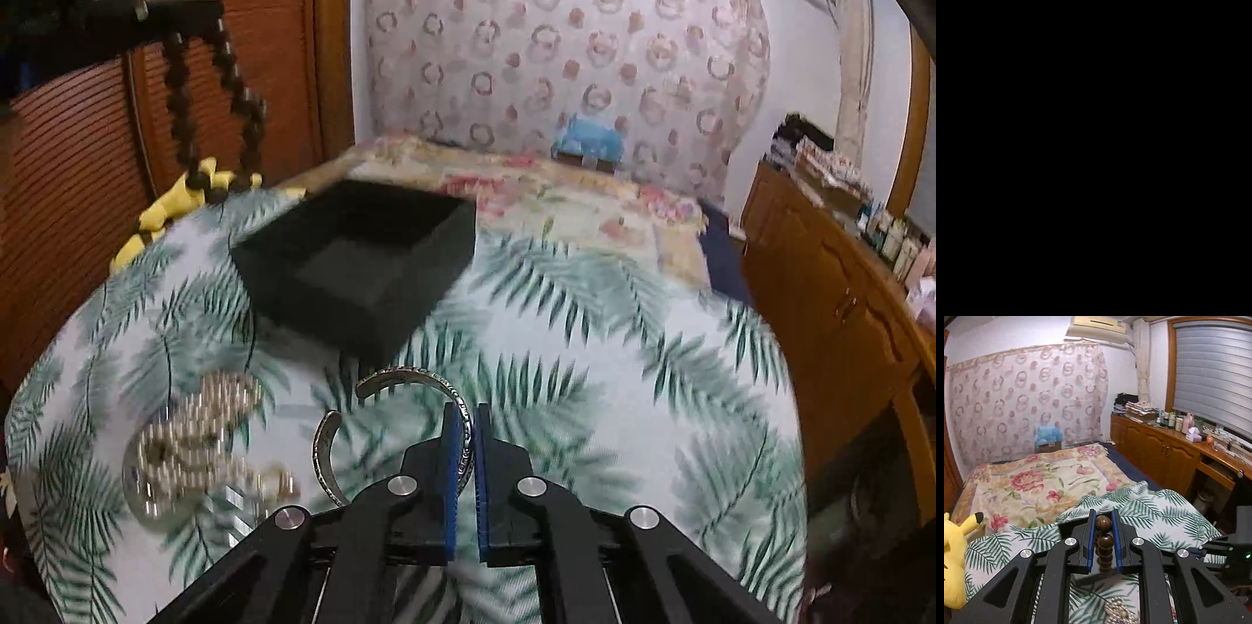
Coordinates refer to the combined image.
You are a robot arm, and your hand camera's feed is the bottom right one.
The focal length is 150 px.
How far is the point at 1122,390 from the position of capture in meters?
2.036

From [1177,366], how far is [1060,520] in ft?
6.936

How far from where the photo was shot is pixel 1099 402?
1983 mm

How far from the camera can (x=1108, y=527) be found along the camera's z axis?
0.347ft

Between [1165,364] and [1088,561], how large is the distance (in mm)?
2209

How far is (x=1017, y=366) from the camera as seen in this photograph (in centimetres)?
129.1

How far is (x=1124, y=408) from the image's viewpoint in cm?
193.3

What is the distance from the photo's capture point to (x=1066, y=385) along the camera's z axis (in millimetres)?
1710

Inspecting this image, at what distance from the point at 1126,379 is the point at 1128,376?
6.2 cm

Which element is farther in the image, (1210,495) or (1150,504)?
(1210,495)

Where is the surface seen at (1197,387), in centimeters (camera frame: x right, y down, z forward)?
(115.0, -100.1, 122.8)

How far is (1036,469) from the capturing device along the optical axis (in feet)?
3.696

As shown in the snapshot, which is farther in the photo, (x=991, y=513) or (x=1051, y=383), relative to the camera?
(x=1051, y=383)

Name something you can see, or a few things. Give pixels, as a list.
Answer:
- brown bead string [1103, 537]

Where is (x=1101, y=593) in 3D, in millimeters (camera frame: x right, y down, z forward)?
(4, 230, 199)

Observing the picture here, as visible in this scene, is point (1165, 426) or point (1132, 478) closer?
point (1132, 478)

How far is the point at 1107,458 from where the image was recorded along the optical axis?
133.3 centimetres

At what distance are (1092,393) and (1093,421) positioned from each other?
421mm
